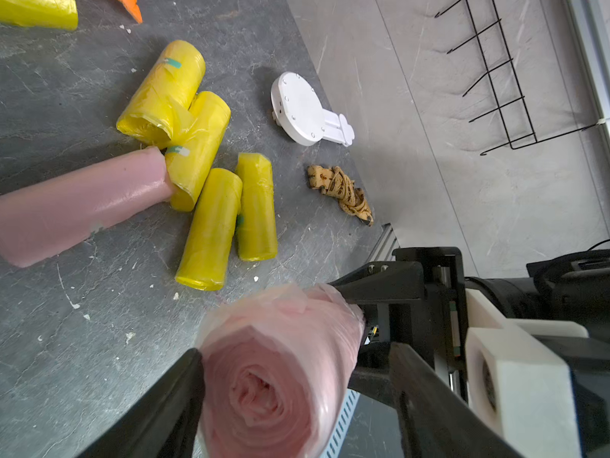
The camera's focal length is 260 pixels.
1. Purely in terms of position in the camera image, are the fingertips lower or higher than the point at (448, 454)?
higher
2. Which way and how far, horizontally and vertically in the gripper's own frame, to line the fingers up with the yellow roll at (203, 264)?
left by 10.0 cm, down by 7.4 cm
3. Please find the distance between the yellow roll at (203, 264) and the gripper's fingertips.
20.1 cm
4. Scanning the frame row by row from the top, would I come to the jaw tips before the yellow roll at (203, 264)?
no
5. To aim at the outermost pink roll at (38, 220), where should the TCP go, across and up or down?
left by 19.0 cm, up by 0.3 cm
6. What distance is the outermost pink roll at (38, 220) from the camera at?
18.6 cm
